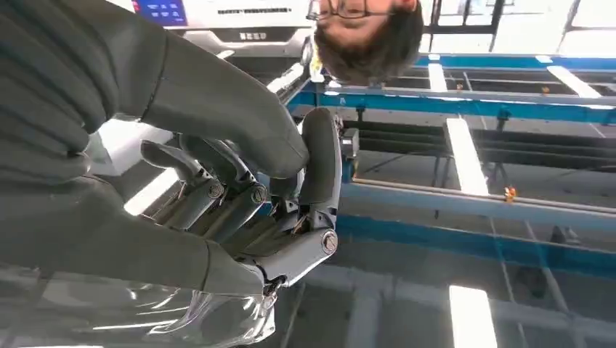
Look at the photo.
**Which of these is closer to the viewer: the spot at (x=101, y=162) or the spot at (x=589, y=216)?**
The spot at (x=589, y=216) is nearer.

**Please estimate how far the spot at (x=101, y=162) lies from the spot at (x=349, y=105).**
The distance is about 3.24 m.

**What's the depth of the spot at (x=439, y=199) in this frame?**
Maybe 2.45 m.

**How far off is the spot at (x=318, y=272) from the spot at (x=589, y=216)?**
The distance is about 1.96 m.

